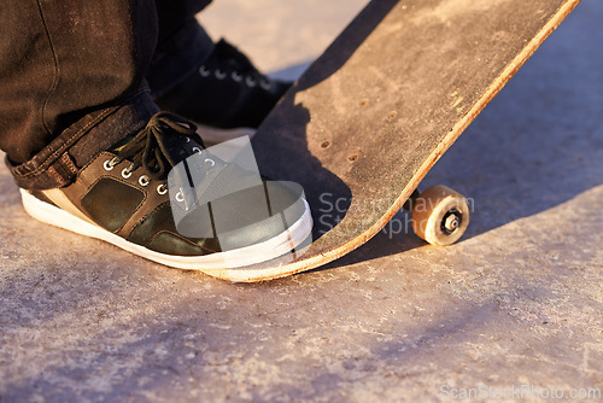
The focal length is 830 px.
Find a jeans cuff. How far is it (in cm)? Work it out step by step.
Location: (83, 142)
Edge pixels: (18, 185), (151, 99)
Size in pixels = √((151 − 18)² + (185 − 99)²) = 158 px
True size ≈ 14.9 cm
Distance = focal length × true size / size in pixels = 830 × 14.9 / 158 = 78.3 cm
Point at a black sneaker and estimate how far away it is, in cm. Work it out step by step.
Location: (148, 205)
Edge pixels: (21, 191), (310, 232)
Size in pixels = √((310 − 21)² + (232 − 191)²) = 292 px
True size ≈ 27.1 cm
Distance = focal length × true size / size in pixels = 830 × 27.1 / 292 = 77.0 cm
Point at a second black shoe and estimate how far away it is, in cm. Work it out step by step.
Location: (224, 95)
Edge pixels: (159, 106), (290, 83)
Size in pixels = √((290 − 159)² + (106 − 83)²) = 133 px
True size ≈ 17.1 cm
Distance = focal length × true size / size in pixels = 830 × 17.1 / 133 = 106.7 cm
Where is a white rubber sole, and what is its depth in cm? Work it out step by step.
Location: (180, 262)
Edge pixels: (25, 209), (298, 245)
Size in pixels = √((298 − 25)² + (245 − 209)²) = 275 px
True size ≈ 25.2 cm
Distance = focal length × true size / size in pixels = 830 × 25.2 / 275 = 76.1 cm
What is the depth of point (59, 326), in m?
0.705
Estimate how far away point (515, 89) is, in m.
1.328
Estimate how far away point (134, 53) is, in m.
0.775
